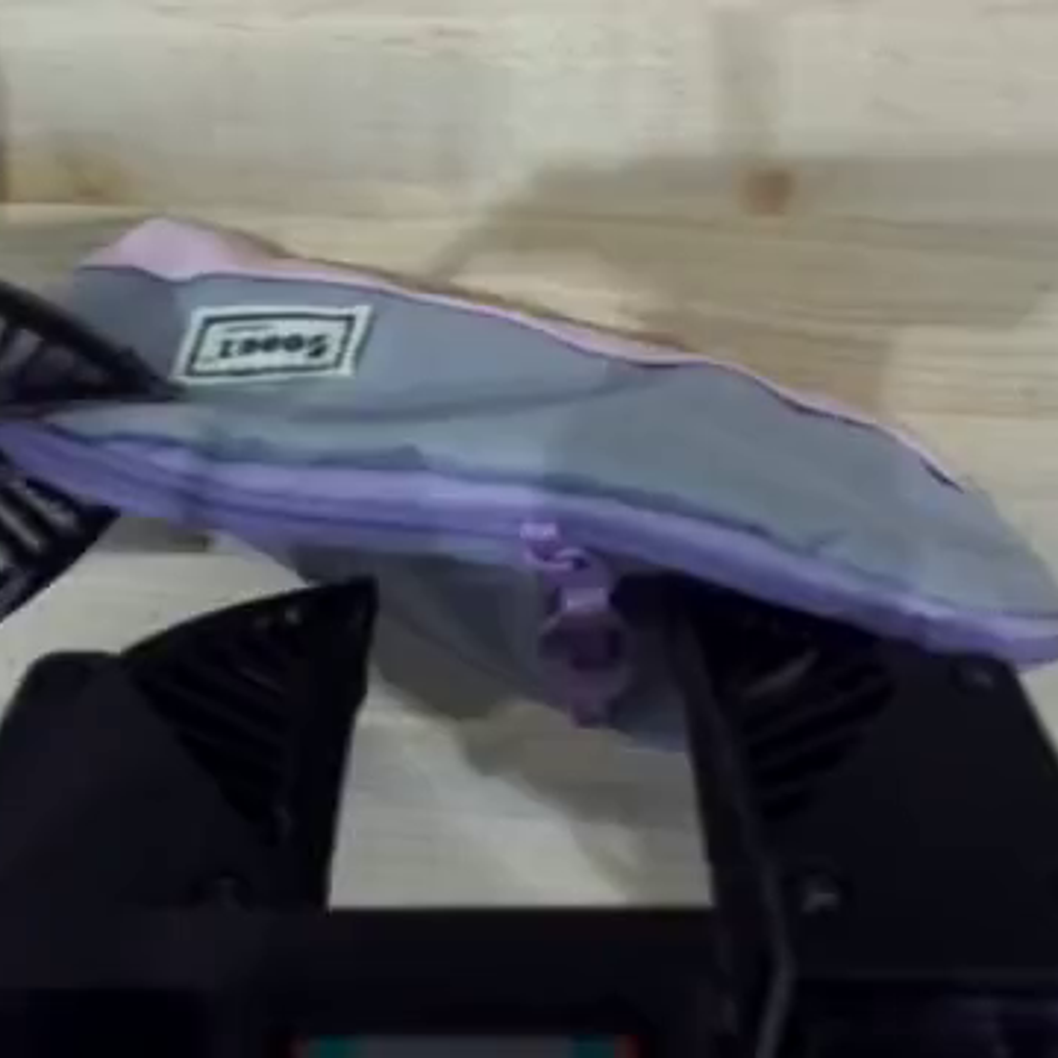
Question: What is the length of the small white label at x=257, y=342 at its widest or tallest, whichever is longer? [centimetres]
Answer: About 3.7cm, I think.

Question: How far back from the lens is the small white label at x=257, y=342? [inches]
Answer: Its depth is about 8.6in.

